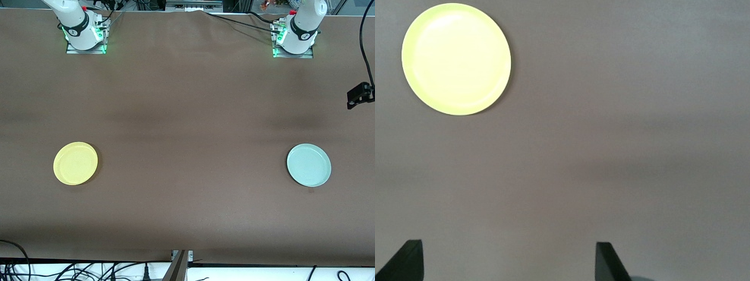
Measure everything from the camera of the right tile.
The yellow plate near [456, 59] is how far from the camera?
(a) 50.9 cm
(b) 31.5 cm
(a) 50.9 cm
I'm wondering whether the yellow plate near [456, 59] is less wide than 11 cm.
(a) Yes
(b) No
(b) No
